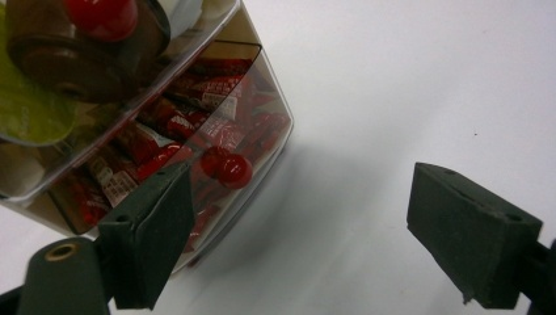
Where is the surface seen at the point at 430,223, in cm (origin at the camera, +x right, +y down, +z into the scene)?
(4.6, 2.0, 8.6)

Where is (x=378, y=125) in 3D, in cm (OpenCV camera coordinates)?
(6.9, -2.2, 19.5)

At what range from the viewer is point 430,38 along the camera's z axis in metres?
0.228

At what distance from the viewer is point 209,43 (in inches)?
4.58

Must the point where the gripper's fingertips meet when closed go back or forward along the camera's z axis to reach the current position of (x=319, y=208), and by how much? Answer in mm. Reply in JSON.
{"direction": "forward", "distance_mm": 59}

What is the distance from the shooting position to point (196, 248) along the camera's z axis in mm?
158

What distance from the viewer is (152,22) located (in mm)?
102

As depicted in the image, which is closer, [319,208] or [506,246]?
[506,246]

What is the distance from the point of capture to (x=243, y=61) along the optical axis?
152mm

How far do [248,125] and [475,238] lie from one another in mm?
117

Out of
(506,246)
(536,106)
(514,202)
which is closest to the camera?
(506,246)

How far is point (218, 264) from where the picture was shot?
0.174 metres

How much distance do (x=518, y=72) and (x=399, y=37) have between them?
3.69 inches

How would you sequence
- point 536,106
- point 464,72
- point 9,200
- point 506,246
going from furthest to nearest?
point 464,72
point 536,106
point 9,200
point 506,246

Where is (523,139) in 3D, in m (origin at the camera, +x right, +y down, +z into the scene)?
(0.134, -0.010, 0.155)

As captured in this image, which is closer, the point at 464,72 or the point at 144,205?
the point at 144,205

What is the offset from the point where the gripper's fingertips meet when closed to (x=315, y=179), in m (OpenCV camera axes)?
(0.015, 0.006, 0.073)

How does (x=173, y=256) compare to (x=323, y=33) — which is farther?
(x=323, y=33)

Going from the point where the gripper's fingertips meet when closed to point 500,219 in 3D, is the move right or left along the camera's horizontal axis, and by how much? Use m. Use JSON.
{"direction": "right", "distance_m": 0.039}

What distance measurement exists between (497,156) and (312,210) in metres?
0.106

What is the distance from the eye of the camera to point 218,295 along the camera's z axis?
16.2 centimetres

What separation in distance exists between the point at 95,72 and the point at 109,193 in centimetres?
6.8

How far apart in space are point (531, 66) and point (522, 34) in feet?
0.113

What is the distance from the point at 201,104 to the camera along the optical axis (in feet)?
0.524

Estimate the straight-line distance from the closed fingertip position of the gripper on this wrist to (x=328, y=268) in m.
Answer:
0.065

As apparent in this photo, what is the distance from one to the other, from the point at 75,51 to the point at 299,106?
0.168 meters

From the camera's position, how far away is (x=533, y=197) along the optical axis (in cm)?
13.6
